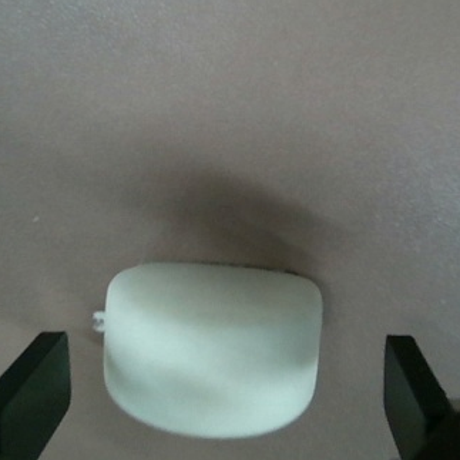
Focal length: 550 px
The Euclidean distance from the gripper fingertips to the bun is 2cm.
